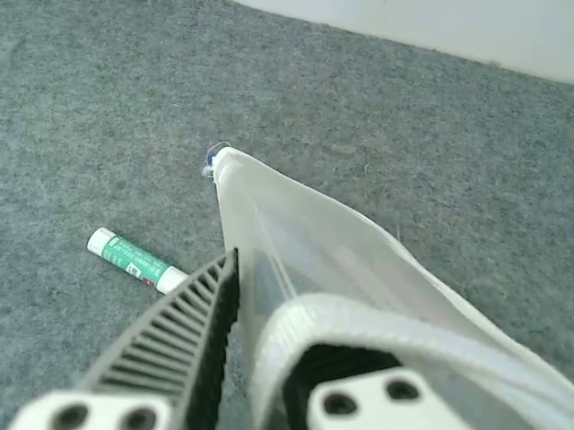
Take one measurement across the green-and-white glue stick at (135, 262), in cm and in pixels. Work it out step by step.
Physical span ≈ 2.0 cm
Edges: (129, 272), (143, 249)
Span in pixels = sqrt((143 - 129)^2 + (272 - 249)^2) = 27 px
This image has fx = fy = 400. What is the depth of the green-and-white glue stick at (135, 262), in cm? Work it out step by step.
Depth = focal length * physical span / span in pixels = 400 * 2.0 / 27 = 29.6 cm
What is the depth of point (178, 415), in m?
0.075
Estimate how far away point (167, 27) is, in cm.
42.6
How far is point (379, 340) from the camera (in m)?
0.096
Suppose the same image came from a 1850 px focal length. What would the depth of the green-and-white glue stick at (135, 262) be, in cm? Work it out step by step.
Depth = focal length * physical span / span in pixels = 1850 * 2.0 / 27 = 137.0 cm
